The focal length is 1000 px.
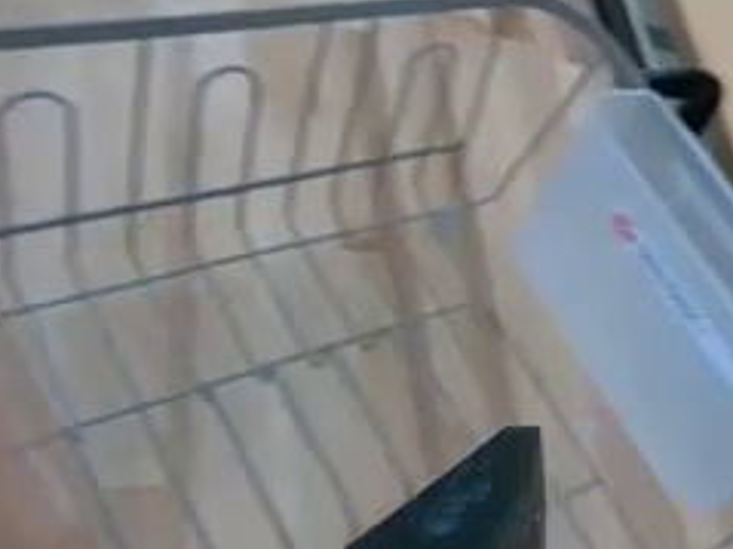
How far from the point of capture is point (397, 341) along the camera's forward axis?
1.758ft

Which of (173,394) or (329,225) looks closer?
(173,394)

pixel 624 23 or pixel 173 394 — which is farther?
pixel 624 23

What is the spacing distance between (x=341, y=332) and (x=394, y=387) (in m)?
0.040

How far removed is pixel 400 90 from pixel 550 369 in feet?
0.698

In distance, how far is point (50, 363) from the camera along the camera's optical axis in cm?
47.9

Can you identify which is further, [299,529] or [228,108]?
[228,108]

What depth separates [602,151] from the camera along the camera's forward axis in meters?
0.460

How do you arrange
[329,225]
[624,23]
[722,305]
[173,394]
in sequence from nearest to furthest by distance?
[722,305] < [173,394] < [329,225] < [624,23]

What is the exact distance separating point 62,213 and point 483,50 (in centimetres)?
30.9

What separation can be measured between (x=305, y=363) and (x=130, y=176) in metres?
0.135

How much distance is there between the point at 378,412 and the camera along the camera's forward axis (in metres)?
0.508

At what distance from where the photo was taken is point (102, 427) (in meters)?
0.466

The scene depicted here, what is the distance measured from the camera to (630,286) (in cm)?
45.9

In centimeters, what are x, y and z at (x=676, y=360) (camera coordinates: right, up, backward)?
(14.2, -3.9, -44.3)

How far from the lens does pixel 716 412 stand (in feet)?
1.411

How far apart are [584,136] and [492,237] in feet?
0.447

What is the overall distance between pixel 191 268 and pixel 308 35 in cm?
20.1

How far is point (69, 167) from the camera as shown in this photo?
54.4cm

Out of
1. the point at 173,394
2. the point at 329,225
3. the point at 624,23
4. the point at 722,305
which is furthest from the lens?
the point at 624,23

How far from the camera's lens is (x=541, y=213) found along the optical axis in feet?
1.669

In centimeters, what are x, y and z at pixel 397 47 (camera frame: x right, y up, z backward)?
(2.3, 14.9, -67.5)

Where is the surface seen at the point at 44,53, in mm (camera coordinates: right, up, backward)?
(-166, 117, -586)
